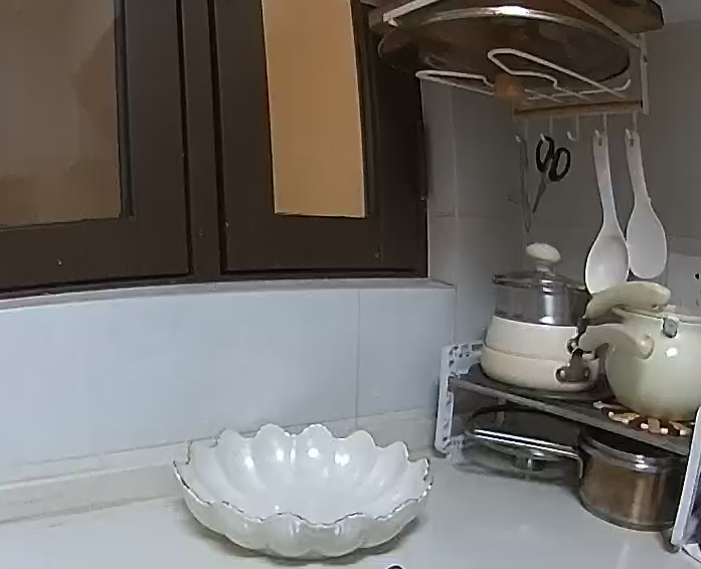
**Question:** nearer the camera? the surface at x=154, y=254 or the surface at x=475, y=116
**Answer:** the surface at x=154, y=254

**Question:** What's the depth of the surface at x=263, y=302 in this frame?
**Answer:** 0.789 m

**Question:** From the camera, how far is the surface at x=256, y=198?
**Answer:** 0.853 m

